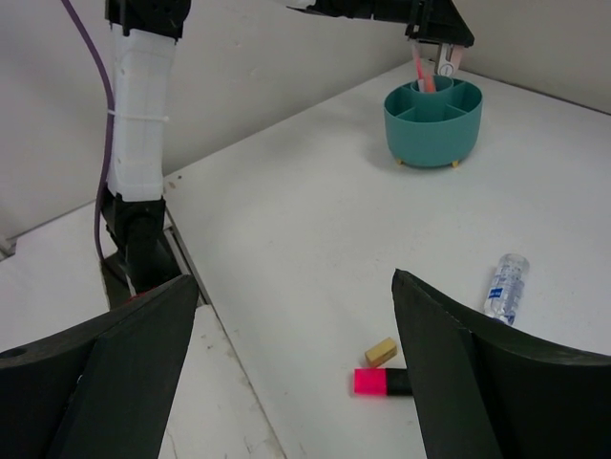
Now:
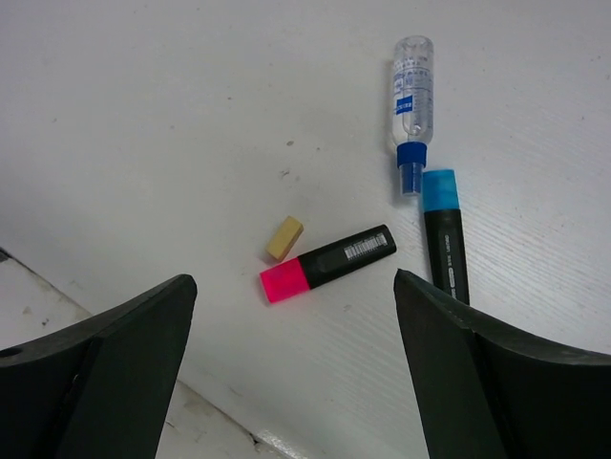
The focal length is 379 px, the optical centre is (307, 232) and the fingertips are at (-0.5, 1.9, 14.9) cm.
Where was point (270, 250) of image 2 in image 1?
[368, 354]
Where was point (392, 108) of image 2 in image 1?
[488, 295]
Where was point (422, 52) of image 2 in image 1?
[519, 265]
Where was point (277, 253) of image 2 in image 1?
[371, 358]
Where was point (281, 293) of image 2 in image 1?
[364, 387]
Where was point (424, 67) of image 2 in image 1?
[516, 274]
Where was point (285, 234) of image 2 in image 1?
[382, 348]
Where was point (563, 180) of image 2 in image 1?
out of view
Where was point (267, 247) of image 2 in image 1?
[367, 351]
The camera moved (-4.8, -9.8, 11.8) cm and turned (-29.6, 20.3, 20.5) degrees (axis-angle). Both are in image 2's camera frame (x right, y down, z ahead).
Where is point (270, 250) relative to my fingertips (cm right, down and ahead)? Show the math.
Same point in image 1: (368, 354)
Lens distortion: small
Corrected for the turn = (368, 354) rotated by (29.6, -20.3, -20.5) degrees = (235, 151)
Shift in y = 151 - 250 = -99 px
Pixels from centre = 151 - 232 = -81 px
Depth = (focal length * move down - pixels from centre * move ahead) / shift = (379 * (-9.8) - (-81) * 11.8) / (-99) = (-3714.2 - (-955.8)) / (-99) = -2758.4 / (-99) = 27.9 cm
Right of the camera = (x - centre x) * depth / focal length = (270 - 307) * 27.9 / 379 = -2.7 cm
Down from the camera = (y - centre y) * depth / focal length = (250 - 232) * 27.9 / 379 = 1.3 cm
Offset = (right, down, depth) - fingertips = (-2.7, 1.3, 27.9) - (-0.5, 1.9, 14.9) = (-2.2, -0.6, 13.0) cm
Between the fingers? no
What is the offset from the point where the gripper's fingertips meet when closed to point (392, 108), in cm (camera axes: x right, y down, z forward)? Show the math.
Same point in image 1: (488, 295)
Lens distortion: small
Corrected for the turn = (488, 295) rotated by (29.6, -20.3, -20.5) degrees = (324, 54)
Shift in x = 324 - 392 = -68 px
Pixels from centre = 324 - 307 = 17 px
Depth = (focal length * move right - pixels from centre * move ahead) / shift = (379 * (-4.8) - 17 * 11.8) / (-68) = (-1819.2 - 200.6) / (-68) = -2019.8 / (-68) = 29.7 cm
Right of the camera = (x - centre x) * depth / focal length = (392 - 307) * 29.7 / 379 = 6.7 cm
Down from the camera = (y - centre y) * depth / focal length = (108 - 232) * 29.7 / 379 = -9.7 cm
Offset = (right, down, depth) - fingertips = (6.7, -9.7, 29.7) - (-0.5, 1.9, 14.9) = (7.2, -11.6, 14.8) cm
Between the fingers? no
